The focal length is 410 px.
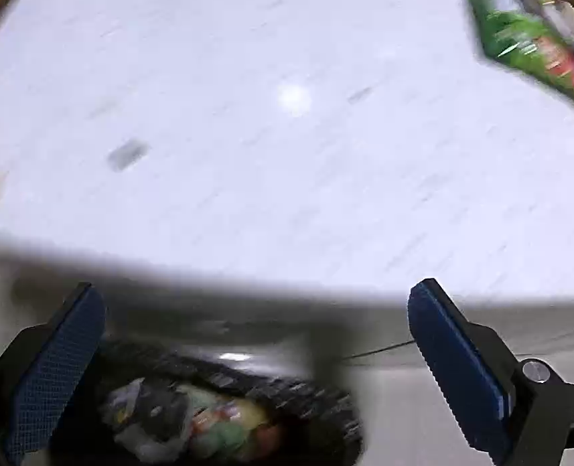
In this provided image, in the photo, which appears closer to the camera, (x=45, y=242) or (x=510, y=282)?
(x=45, y=242)

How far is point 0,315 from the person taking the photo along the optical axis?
0.749 meters

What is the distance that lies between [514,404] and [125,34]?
216 millimetres

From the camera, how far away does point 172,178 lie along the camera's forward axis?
159mm

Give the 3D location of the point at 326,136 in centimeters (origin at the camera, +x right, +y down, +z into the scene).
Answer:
(1.9, -4.5, 18.8)

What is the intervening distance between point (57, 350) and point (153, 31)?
16.8cm

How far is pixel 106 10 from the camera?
18.3 centimetres

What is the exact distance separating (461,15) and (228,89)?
0.220 metres

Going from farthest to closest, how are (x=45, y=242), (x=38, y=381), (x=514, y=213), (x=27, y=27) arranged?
1. (x=514, y=213)
2. (x=27, y=27)
3. (x=45, y=242)
4. (x=38, y=381)

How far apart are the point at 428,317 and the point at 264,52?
158 mm

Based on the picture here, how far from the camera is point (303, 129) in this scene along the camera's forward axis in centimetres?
18.6

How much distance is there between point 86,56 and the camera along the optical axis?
169 mm

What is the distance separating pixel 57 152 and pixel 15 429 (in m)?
0.122

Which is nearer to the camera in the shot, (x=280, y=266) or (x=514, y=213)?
(x=280, y=266)

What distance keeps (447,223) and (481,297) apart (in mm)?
40

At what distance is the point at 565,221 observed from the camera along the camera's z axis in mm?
216

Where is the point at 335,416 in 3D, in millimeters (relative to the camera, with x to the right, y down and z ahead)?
(72, 262, 544)

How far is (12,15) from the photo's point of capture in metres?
0.166

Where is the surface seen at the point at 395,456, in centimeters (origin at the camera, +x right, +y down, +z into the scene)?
(25.3, 52.0, 82.6)

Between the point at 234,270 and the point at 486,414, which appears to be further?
the point at 234,270

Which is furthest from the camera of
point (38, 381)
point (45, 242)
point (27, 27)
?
point (27, 27)

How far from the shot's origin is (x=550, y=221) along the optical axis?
21.2 cm

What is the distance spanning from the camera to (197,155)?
16.6 cm
